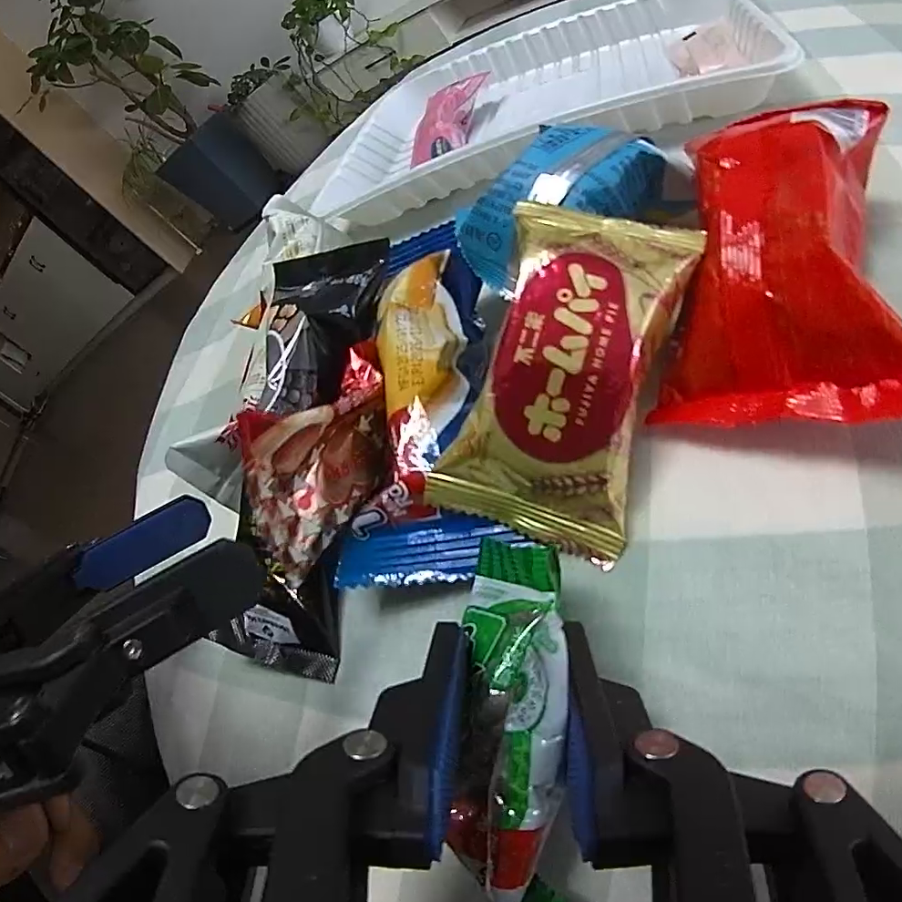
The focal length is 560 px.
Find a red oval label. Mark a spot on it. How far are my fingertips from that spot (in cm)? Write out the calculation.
Where the fingertips would meet: at (511, 652), depth ≈ 12.9 cm
Red oval label: at (561, 365), depth ≈ 12.8 cm
Ahead = object depth - fingertip depth = 12.8 - 12.9 = -0.1 cm
Right of the fingertips ≈ 1.2 cm
Down from the fingertips ≈ -6.8 cm
Straight-line distance = √(ahead² + right² + down²) = √((-0.1)² + 1.2² + (-6.8)²) = 6.9 cm
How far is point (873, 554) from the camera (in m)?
0.11
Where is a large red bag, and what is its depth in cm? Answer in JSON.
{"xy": [784, 333], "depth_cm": 11.8}
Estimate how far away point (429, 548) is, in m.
0.15
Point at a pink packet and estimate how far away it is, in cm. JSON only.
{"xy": [450, 107], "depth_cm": 28.7}
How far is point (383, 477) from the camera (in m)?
0.16
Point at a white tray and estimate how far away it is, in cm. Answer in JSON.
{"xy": [597, 65], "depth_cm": 28.9}
